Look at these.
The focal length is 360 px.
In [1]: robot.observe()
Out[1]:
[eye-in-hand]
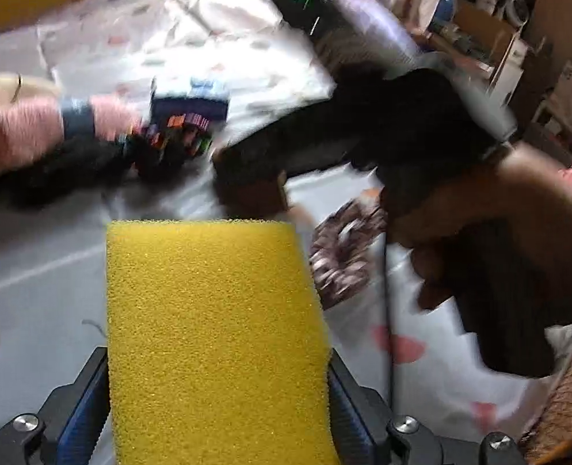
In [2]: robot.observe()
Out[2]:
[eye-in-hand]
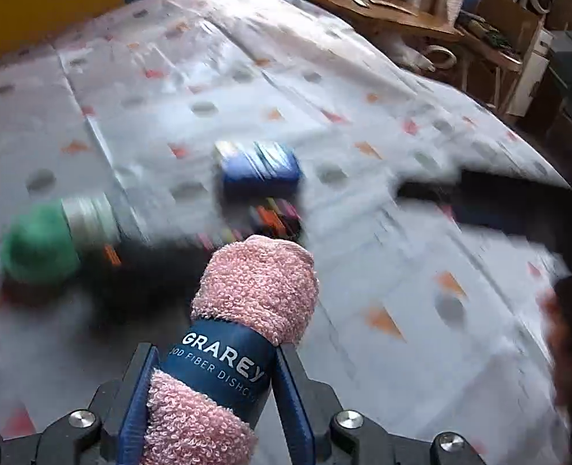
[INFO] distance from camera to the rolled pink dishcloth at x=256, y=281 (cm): 13
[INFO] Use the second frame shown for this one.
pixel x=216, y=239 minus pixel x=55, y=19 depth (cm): -32
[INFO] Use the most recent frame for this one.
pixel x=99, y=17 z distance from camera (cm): 61
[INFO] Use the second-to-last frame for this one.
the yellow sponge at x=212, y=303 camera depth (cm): 11
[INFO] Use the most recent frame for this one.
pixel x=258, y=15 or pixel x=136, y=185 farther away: pixel x=258, y=15
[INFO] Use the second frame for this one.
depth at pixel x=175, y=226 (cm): 27
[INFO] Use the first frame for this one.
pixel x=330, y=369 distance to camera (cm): 10
